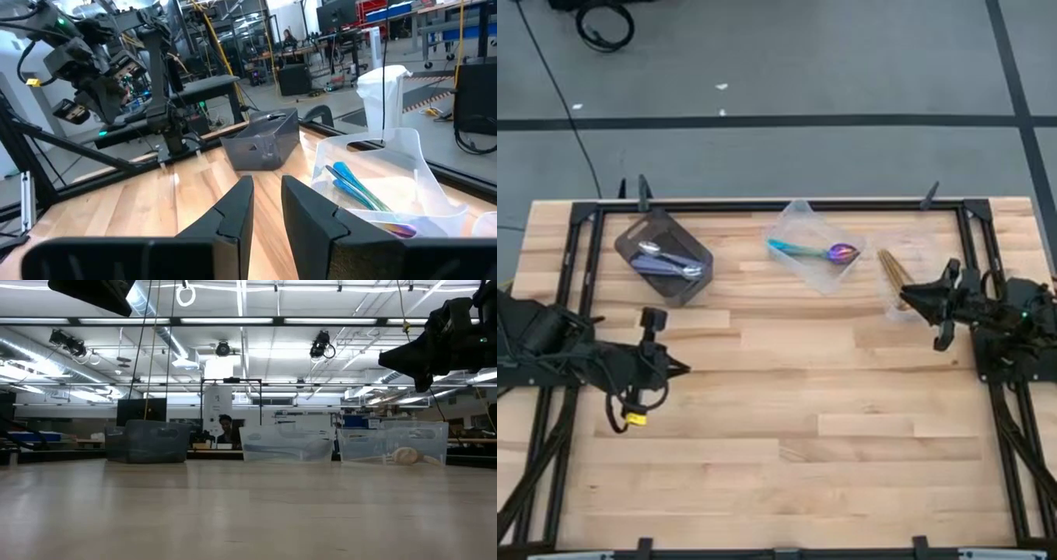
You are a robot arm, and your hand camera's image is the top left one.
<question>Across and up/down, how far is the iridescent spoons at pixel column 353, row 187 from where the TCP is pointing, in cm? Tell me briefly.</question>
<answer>You'd go 14.8 centimetres to the right and 14.1 centimetres down.</answer>
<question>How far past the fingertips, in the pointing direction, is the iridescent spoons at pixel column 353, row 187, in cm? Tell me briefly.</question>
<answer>23.2 centimetres forward.</answer>
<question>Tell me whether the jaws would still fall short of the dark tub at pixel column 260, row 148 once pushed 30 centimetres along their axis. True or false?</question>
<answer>true</answer>
